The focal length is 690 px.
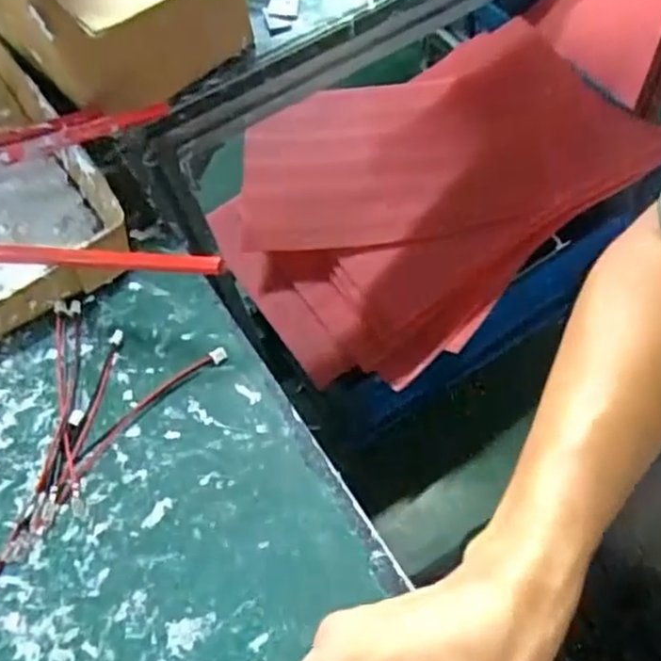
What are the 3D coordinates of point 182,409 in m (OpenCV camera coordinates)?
(-0.084, 0.045, 0.399)

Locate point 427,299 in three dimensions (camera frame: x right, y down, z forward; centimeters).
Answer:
(13.2, -4.1, 92.6)

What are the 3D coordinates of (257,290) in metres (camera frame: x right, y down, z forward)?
(-0.104, -0.058, 1.013)

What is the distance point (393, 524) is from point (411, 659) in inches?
35.48

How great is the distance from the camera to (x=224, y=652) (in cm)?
33.5

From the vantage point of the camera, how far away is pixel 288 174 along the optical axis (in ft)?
3.468

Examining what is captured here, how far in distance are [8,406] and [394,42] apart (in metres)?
0.427

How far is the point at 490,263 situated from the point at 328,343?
0.250m

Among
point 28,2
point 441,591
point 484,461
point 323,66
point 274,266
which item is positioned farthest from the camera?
point 484,461

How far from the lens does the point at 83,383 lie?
1.363 ft

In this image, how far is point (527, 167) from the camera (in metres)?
1.022

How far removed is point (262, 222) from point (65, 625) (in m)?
0.751

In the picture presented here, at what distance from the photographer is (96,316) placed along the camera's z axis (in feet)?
1.438

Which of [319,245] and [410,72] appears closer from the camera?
[319,245]

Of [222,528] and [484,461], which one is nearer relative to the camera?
[222,528]

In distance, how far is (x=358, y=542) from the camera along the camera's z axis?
13.92 inches

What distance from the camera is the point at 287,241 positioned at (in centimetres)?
102.1

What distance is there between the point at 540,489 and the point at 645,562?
22.4 cm

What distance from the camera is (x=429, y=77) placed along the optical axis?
111.5 centimetres

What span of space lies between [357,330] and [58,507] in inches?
24.29

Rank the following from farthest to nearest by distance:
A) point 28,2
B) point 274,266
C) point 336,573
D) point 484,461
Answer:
point 484,461 → point 274,266 → point 28,2 → point 336,573

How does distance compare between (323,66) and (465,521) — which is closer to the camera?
(323,66)

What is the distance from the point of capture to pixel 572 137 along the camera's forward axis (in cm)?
103.8
